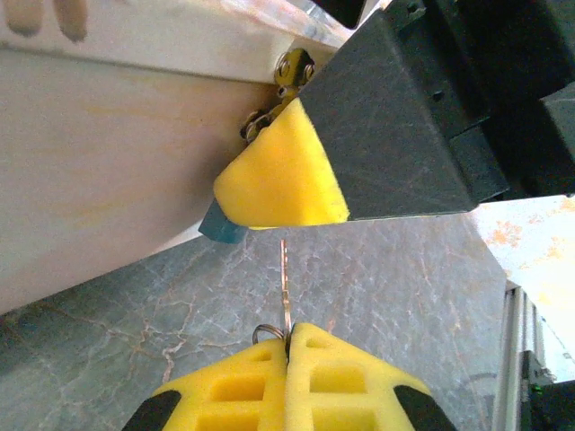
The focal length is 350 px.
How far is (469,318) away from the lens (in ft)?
1.466

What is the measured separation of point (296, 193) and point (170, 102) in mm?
39

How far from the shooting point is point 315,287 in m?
0.277

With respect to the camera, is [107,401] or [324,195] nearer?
[324,195]

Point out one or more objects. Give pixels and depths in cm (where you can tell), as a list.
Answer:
- key (285,274)
- padlock (222,230): 10.9 cm

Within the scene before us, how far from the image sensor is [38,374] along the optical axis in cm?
13.7

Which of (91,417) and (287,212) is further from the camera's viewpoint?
(91,417)

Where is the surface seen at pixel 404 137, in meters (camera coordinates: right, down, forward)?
(0.031, -0.020, 0.091)

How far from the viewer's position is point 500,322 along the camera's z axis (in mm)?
517

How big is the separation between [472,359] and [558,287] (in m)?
0.409

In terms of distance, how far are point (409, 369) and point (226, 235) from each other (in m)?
0.263

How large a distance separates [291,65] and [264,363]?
82 millimetres

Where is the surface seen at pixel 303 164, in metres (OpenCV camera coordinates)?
(0.005, -0.014, 0.093)

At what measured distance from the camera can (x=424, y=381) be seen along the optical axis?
310 mm

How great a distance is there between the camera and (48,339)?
14.5 cm

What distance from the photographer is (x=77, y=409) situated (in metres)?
0.140

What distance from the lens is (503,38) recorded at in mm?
86

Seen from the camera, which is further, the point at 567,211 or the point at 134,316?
the point at 567,211
